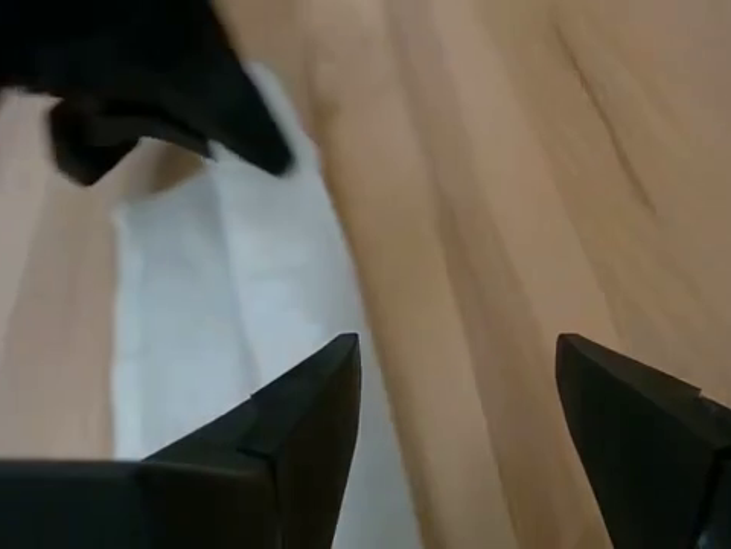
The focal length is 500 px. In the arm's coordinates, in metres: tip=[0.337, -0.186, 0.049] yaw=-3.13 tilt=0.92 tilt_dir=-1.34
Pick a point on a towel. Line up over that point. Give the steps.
Towel: at (204, 336)
Spot straight below the gripper: (498, 433)
Offset right in the image: about -0.125 m
Offset up in the image: about 0.051 m
Image right, in the arm's axes = (cos(yaw), sin(yaw)) = (cos(-3.13), sin(-3.13)) = (-1.000, -0.012)
Image up, in the arm's axes = (-sin(yaw), cos(yaw)) = (0.012, -1.000)
Move = offset right * image right + offset up * image up = -0.125 * (-1.000, -0.012) + 0.051 * (0.012, -1.000) = (0.126, -0.049) m
Goal = tip + move = (0.337, -0.186) + (0.126, -0.049) = (0.463, -0.235) m
Length of the move = sqrt(0.126^2 + (-0.049)^2) = 0.135 m
Lined up already (within 0.02 m)? 0.135 >= 0.02, so no
